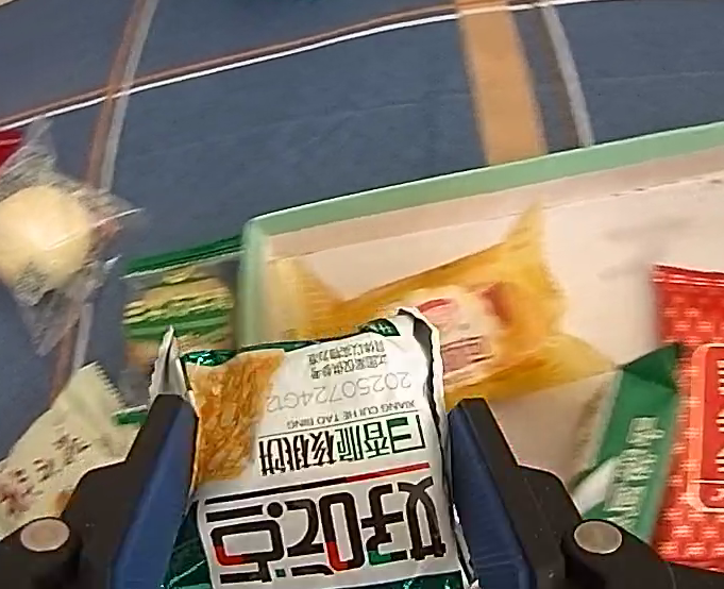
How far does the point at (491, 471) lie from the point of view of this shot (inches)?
About 3.7 inches from the camera.
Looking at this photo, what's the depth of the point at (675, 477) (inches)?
The camera is 7.7 inches from the point at (675, 477).
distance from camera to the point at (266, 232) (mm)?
Roughly 259 millimeters.
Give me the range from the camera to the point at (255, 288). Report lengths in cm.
It's about 24.6 centimeters away.
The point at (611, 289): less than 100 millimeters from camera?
No
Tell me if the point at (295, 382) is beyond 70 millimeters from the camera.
Yes
